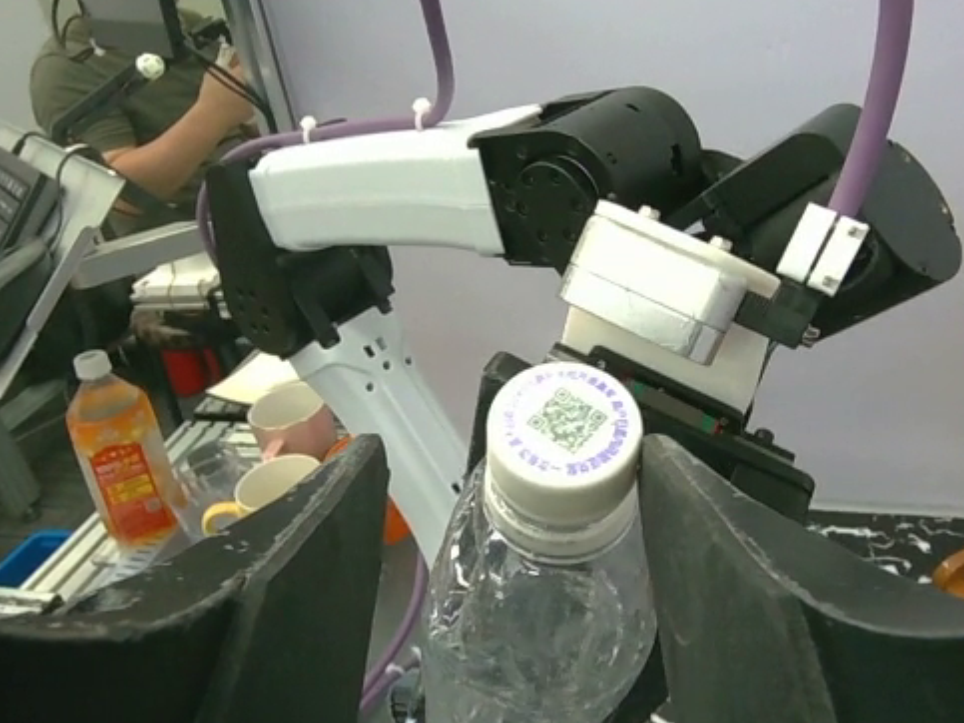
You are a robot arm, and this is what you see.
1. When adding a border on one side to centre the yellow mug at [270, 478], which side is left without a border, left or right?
right
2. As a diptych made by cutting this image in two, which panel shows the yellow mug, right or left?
left
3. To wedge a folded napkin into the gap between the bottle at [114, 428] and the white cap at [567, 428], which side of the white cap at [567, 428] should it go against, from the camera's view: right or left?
left
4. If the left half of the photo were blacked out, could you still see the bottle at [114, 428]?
no
